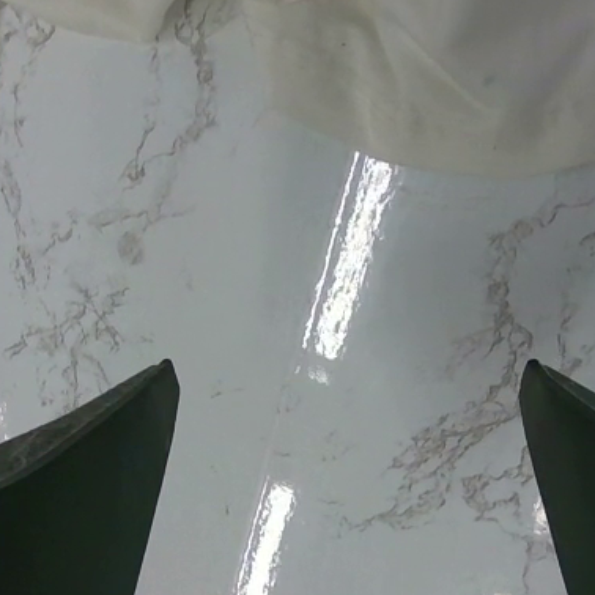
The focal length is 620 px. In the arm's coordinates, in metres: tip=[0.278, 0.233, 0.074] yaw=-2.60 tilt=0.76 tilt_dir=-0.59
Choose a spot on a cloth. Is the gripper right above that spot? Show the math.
Cloth: pixel (512, 46)
Going straight down, the gripper lands at: (418, 324)
Error right in the image ≈ 0.027 m
Error up in the image ≈ 0.086 m
Image right, in the arm's axes = (cos(yaw), sin(yaw)) = (cos(-2.60), sin(-2.60)) = (-0.857, -0.516)
Image up, in the arm's axes = (-sin(yaw), cos(yaw)) = (0.516, -0.857)
Move = error right × image right + error up × image up = 0.027 × (-0.857, -0.516) + 0.086 × (0.516, -0.857) = (0.021, -0.088) m
Goal = tip + move = (0.278, 0.233) + (0.021, -0.088) = (0.299, 0.145) m
Length of the move = √(0.021² + (-0.088)²) = 0.090 m
Lined up (within 0.02 m)? 0.090 ≥ 0.02, so no
